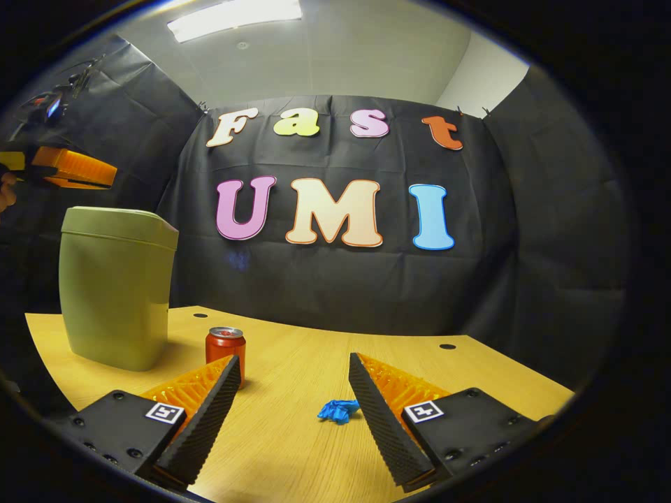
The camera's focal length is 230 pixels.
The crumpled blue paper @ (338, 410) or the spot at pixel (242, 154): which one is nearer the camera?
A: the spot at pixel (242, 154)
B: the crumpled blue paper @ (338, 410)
B
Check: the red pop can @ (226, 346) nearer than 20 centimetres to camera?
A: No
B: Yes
A
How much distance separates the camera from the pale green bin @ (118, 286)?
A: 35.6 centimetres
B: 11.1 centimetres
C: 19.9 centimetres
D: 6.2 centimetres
C
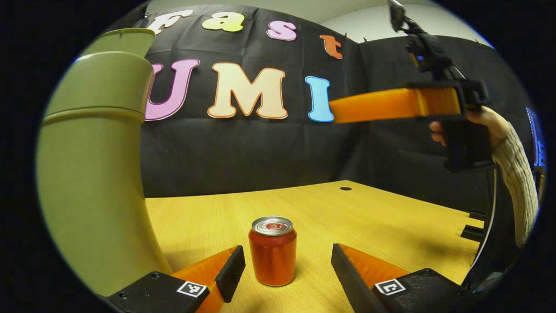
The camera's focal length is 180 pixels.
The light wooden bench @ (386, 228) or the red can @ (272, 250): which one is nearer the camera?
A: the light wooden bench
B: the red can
B
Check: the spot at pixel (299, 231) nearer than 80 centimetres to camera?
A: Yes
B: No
A
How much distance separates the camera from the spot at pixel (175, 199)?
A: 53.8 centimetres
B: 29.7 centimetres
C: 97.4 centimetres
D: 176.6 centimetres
A
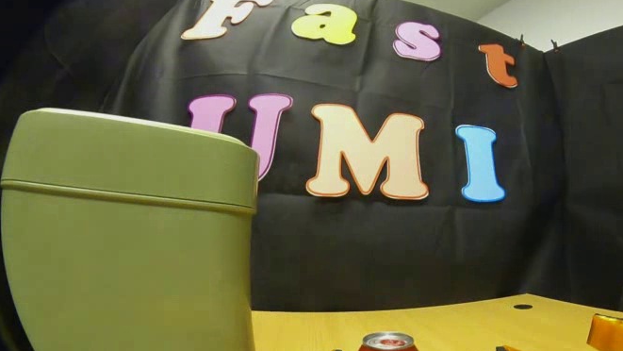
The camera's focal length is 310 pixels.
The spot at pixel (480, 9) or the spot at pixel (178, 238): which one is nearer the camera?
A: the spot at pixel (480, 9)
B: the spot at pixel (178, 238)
B
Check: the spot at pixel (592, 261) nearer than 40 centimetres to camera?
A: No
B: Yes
A
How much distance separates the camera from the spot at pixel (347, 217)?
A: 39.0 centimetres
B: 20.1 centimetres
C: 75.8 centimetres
C
